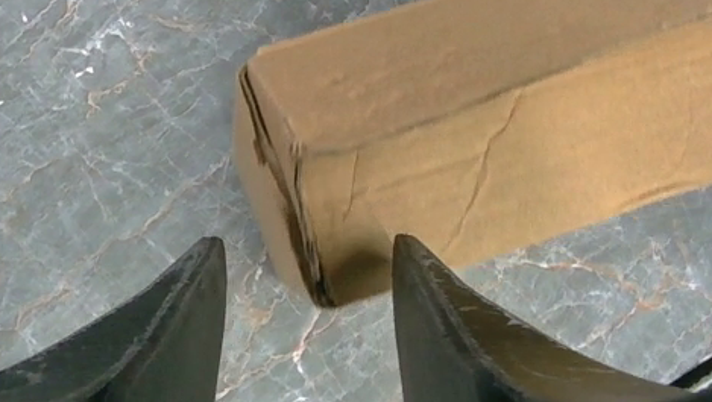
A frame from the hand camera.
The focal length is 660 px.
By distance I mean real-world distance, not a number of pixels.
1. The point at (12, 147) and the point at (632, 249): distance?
The point at (12, 147) and the point at (632, 249) sit about 32.7cm from each other.
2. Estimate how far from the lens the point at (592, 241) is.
The depth at the point at (592, 241) is 36.0cm.
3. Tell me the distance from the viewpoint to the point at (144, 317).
The depth at the point at (144, 317) is 9.7cm.
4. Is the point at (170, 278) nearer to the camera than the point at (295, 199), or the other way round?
From the camera's viewpoint, the closer of the point at (295, 199) and the point at (170, 278) is the point at (170, 278).
